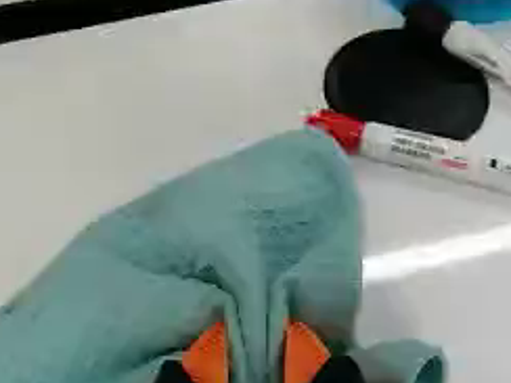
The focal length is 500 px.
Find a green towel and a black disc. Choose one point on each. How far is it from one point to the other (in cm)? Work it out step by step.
Green towel: pixel (248, 239), depth ≈ 18.0 cm
Black disc: pixel (388, 76), depth ≈ 27.4 cm
Offset across the image ≈ 12.1 cm
Depth offset = 27.4 - 18.0 = 9.4 cm
Straight-line distance = √(offset across the image² + depth offset²) = √(12.1² + 9.4²) = 15.3 cm
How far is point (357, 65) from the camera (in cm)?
27.9
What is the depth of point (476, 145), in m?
0.239
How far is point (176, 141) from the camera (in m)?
0.262
